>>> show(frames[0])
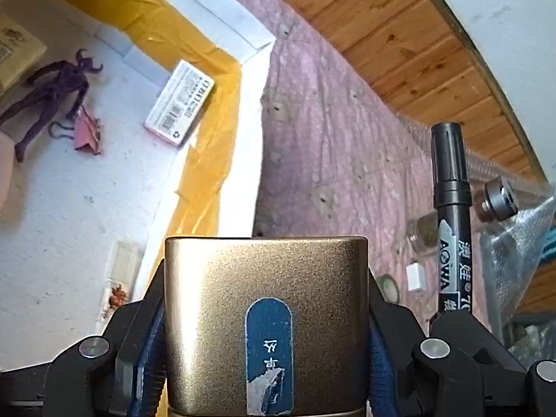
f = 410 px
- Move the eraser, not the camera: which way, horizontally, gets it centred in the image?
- right
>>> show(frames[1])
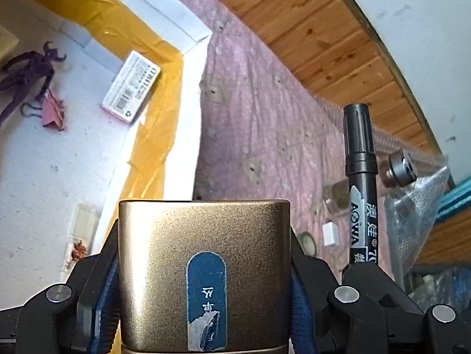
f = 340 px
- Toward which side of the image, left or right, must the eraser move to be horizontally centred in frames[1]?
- right
